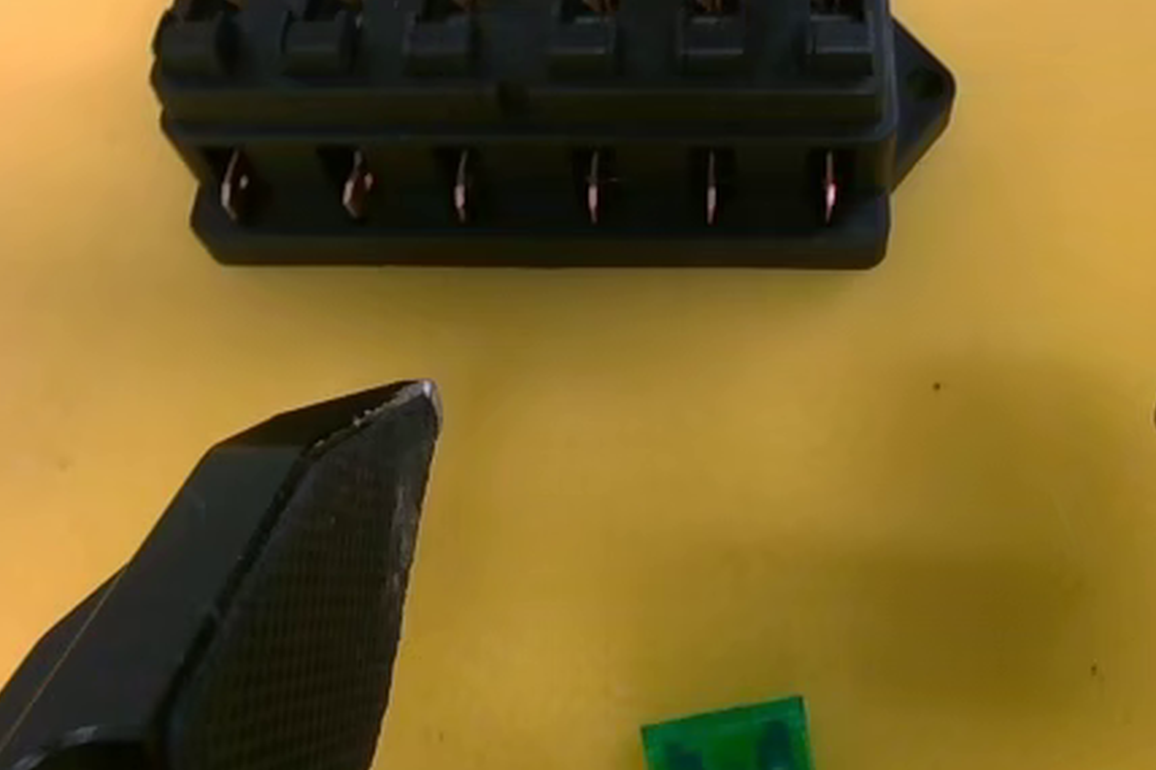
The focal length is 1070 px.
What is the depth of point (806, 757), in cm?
10.6
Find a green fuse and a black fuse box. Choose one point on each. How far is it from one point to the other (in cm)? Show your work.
Green fuse: pixel (730, 768), depth: about 10.6 cm
Black fuse box: pixel (460, 71), depth: about 12.1 cm
Offset across the image: about 7.9 cm
Depth offset = 12.1 - 10.6 = 1.5 cm
Straight-line distance = sqrt(offset across the image^2 + depth offset^2) = sqrt(7.9^2 + 1.5^2) = 8.0 cm
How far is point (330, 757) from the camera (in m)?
0.08
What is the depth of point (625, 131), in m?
0.12
